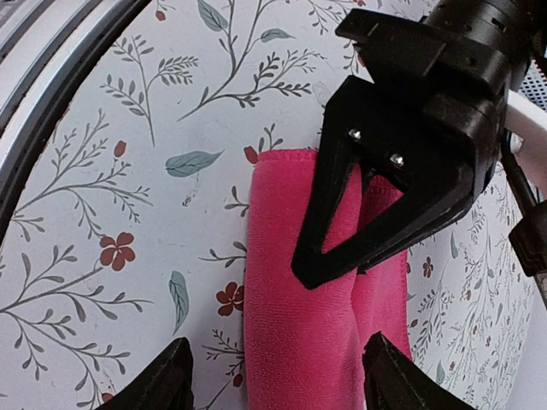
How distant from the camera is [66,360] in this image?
0.335 feet

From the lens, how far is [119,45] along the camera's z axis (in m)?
0.130

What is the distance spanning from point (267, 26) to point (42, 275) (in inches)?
7.86

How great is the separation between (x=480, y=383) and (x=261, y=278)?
1.230 ft

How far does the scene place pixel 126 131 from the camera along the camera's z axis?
129mm

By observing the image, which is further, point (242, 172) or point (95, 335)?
point (242, 172)

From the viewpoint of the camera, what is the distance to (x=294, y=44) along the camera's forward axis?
7.18 inches

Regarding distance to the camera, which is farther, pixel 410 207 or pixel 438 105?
pixel 410 207

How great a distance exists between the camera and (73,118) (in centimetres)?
11.7

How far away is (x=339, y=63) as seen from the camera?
0.653ft

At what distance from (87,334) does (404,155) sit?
6.22 inches

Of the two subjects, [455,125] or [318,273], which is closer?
[455,125]

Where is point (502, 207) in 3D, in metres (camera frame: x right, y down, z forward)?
(0.311, 0.006, 0.316)

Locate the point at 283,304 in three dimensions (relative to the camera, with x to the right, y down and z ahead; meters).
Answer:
(0.004, 0.043, 0.119)

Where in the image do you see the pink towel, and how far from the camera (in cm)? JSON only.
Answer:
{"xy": [291, 316], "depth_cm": 11.7}

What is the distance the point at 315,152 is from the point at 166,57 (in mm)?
99

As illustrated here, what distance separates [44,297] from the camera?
102 mm

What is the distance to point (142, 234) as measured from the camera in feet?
0.422
